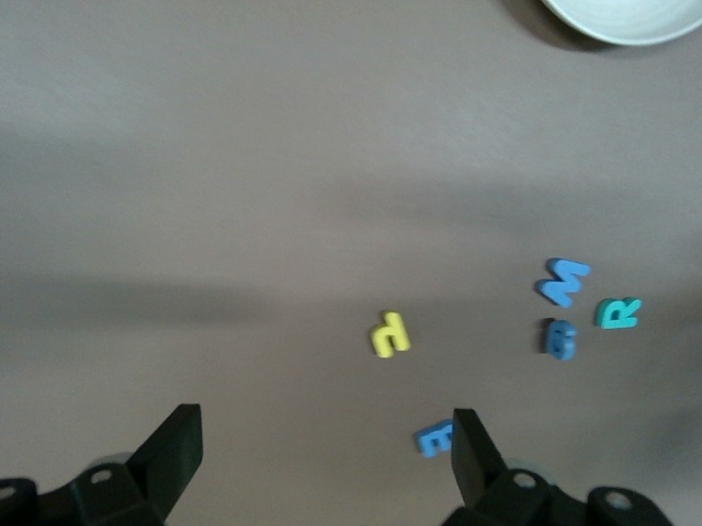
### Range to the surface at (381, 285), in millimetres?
318 millimetres

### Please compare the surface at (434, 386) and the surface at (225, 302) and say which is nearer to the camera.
the surface at (225, 302)

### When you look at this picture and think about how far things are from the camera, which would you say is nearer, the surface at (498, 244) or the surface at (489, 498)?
the surface at (489, 498)

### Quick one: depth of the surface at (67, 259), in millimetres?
272 millimetres

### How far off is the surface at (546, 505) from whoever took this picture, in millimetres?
98 millimetres

